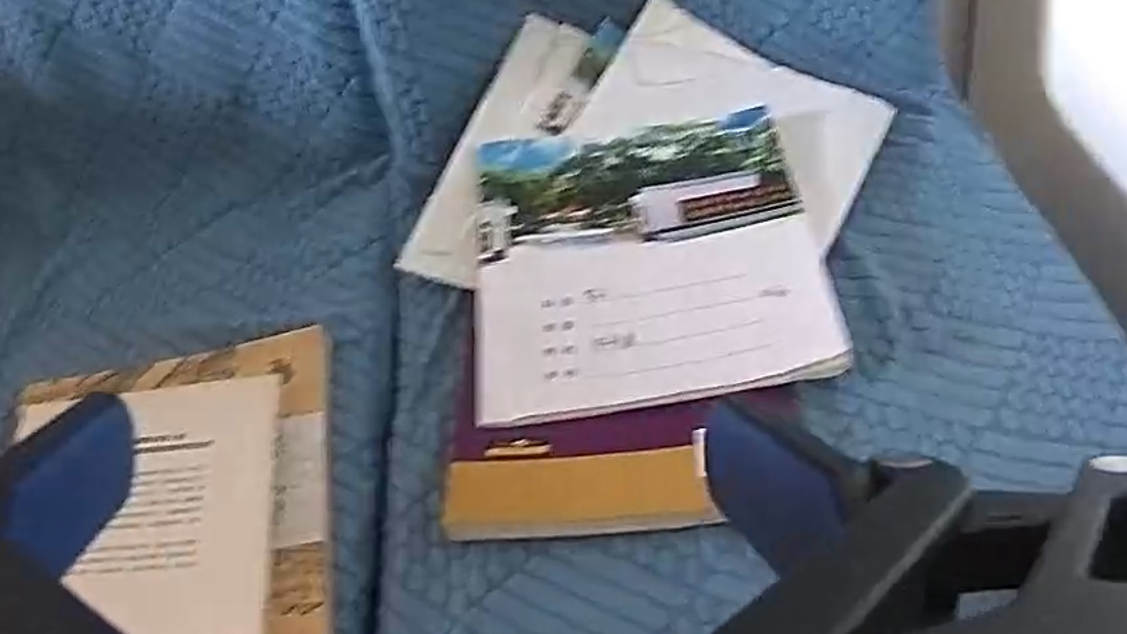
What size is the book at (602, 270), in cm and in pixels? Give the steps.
Actual size ≈ 17.2 cm
Edges: (479, 286), (818, 243)
Size in pixels = √((818 − 479)² + (286 − 243)²) = 342 px
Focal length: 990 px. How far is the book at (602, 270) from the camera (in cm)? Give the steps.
Distance from the camera = focal length × actual size / size in pixels = 990 × 17.2 / 342 = 49.8 cm
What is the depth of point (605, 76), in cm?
59.1
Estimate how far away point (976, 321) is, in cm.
42.3
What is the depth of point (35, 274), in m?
0.63
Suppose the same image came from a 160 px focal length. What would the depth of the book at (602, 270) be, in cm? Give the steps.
Distance from the camera = focal length × actual size / size in pixels = 160 × 17.2 / 342 = 8.0 cm
